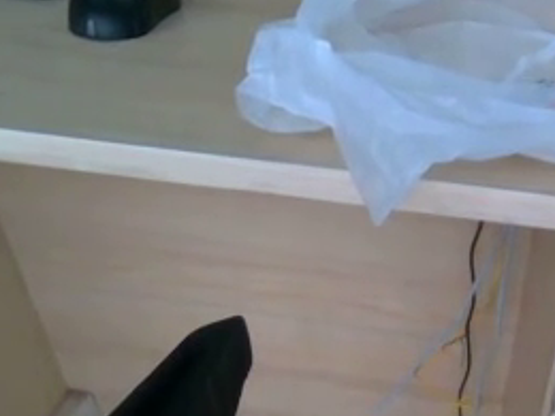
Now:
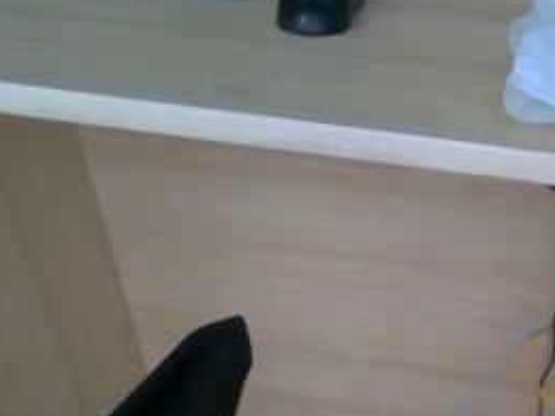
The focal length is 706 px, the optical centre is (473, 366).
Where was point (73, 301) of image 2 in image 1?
out of view
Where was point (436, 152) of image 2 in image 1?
[180, 165]
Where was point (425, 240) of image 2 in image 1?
[329, 249]
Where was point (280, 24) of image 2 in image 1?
[71, 27]
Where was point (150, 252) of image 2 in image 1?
[53, 264]
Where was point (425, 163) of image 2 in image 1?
[172, 176]
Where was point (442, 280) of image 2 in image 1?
[351, 290]
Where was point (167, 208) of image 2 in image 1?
[65, 218]
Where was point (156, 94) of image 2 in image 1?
out of view
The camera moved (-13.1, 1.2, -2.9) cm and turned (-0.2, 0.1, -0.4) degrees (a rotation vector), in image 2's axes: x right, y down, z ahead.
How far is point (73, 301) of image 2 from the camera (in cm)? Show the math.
In image 1: out of view, so can't triangulate
Depth ~ 98.0 cm
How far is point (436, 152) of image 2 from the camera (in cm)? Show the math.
In image 1: (180, 165)
Lens distortion: small
Without the rotation = (180, 165) rotated by (0.2, -0.1, 0.4) degrees = (180, 160)
Shift in x = 180 - 436 = -256 px
Pixels from centre = 180 - 473 = -293 px
Depth = (focal length * move right - pixels from centre * move ahead) / shift = (706 * (-13.1) - (-293) * (-2.9)) / (-256) = (-9248.6 - 849.7) / (-256) = -10098.3 / (-256) = 39.4 cm
